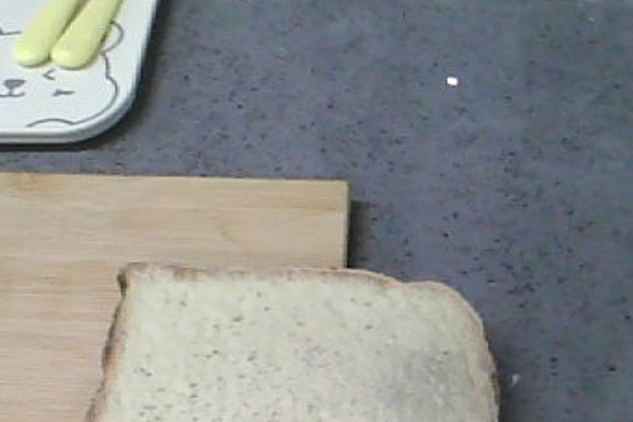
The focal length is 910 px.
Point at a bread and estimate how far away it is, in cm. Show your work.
Pixel: (294, 408)
Edge pixels: (95, 401), (496, 415)
Size in the image = sqrt((496 - 95)^2 + (415 - 401)^2) = 401 px
Physical size ≈ 13.5 cm
Depth = focal length * physical size / size in the image = 910 * 13.5 / 401 = 30.6 cm
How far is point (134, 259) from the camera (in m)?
0.380
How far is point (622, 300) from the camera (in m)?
0.362
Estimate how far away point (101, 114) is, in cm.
44.0
